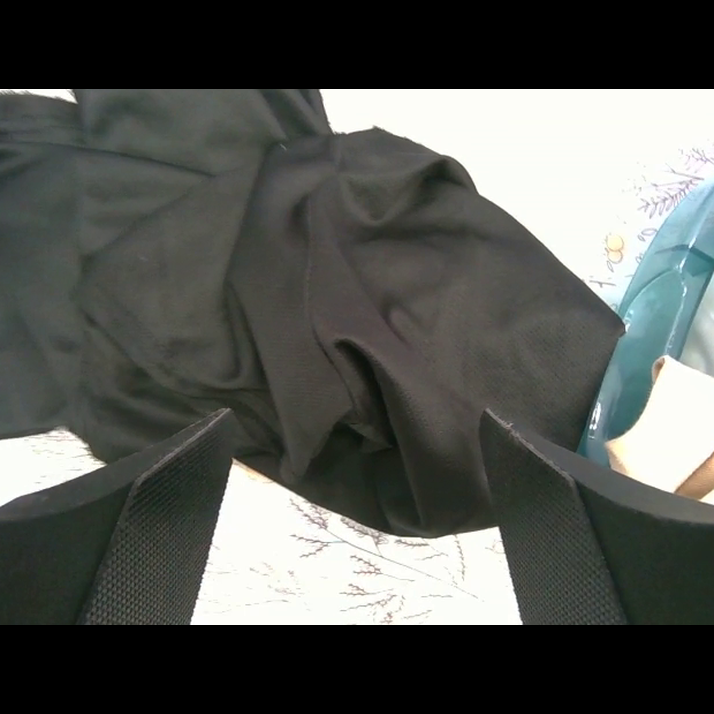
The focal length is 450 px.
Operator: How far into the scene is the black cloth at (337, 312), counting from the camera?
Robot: The black cloth at (337, 312) lies at roughly 7.8 inches from the camera.
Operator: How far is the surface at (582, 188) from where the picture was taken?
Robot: Relative to the camera, the surface at (582, 188) sits at a depth of 9.8 inches.
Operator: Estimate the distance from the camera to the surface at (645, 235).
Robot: The distance between the lens and the surface at (645, 235) is 9.9 inches.
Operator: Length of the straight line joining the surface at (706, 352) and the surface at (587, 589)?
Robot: The distance from the surface at (706, 352) to the surface at (587, 589) is 4.7 inches.
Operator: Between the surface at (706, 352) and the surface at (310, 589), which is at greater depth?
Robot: In this photo, of the surface at (706, 352) and the surface at (310, 589), the more distant one is the surface at (310, 589).
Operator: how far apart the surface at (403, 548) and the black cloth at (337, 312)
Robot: Taking depth into account, the surface at (403, 548) and the black cloth at (337, 312) are 5.1 inches apart.
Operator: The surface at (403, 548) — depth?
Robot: The estimated depth of the surface at (403, 548) from the camera is 9.3 inches.
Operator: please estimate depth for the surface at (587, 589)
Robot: The surface at (587, 589) is at a depth of 3.1 inches.
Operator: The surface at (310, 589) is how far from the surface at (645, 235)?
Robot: The estimated distance from the surface at (310, 589) to the surface at (645, 235) is 10.5 inches.
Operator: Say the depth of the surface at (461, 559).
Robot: The distance between the lens and the surface at (461, 559) is 9.3 inches.
